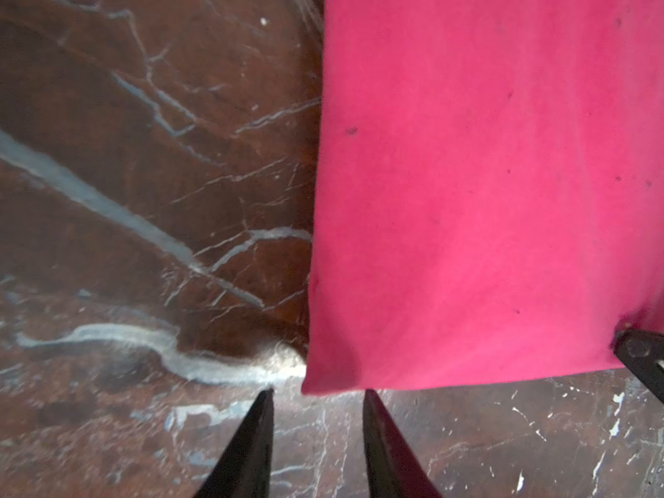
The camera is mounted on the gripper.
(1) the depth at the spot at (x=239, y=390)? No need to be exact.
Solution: 4 inches
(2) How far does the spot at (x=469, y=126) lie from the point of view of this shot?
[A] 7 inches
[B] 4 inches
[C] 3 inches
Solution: [B] 4 inches
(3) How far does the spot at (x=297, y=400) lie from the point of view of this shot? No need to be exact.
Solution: 5 inches
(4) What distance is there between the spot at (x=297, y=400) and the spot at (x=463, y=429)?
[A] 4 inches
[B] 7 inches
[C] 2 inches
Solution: [A] 4 inches
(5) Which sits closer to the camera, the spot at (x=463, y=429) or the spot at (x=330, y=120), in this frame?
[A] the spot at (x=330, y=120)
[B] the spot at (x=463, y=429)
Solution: [A] the spot at (x=330, y=120)
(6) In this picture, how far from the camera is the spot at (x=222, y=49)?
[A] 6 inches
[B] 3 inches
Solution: [B] 3 inches
